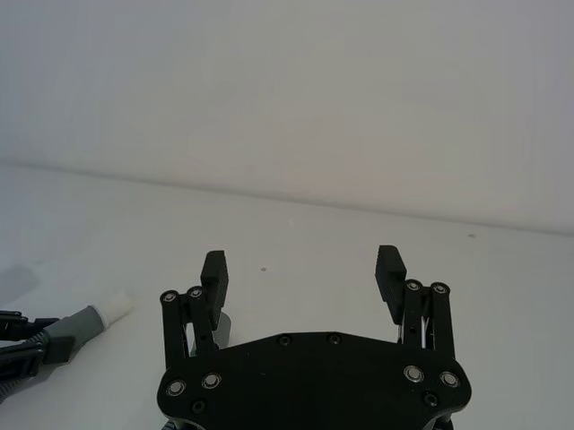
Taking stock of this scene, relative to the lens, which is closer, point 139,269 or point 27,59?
point 139,269

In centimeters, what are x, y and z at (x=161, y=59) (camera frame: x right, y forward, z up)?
(-16.3, 45.0, 20.0)

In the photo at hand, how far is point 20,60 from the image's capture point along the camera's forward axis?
1.639ft

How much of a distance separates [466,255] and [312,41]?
0.981 ft

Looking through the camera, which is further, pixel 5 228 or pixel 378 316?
pixel 5 228

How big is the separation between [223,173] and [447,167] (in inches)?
11.93

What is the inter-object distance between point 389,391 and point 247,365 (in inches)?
1.64

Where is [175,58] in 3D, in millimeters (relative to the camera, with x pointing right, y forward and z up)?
(-144, 445, 198)

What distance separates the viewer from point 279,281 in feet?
1.200

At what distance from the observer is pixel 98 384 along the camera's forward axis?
0.268 meters

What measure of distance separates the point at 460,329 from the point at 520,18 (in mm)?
300

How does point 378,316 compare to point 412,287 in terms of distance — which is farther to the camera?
point 378,316

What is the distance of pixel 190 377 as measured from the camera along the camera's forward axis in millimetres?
105

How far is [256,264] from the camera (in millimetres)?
386

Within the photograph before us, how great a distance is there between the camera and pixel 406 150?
1.399ft

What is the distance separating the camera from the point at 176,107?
18.95 inches

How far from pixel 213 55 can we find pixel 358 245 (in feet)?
0.949

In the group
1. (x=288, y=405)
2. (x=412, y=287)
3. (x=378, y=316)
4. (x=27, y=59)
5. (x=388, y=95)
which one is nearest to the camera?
(x=288, y=405)

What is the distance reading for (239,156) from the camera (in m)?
0.496

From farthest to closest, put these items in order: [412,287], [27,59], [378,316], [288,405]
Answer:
[27,59], [378,316], [412,287], [288,405]

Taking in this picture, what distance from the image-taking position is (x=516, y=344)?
0.985ft

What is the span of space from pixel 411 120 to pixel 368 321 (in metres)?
0.233

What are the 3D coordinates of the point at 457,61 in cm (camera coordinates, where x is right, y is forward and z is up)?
(17.6, 36.4, 16.0)
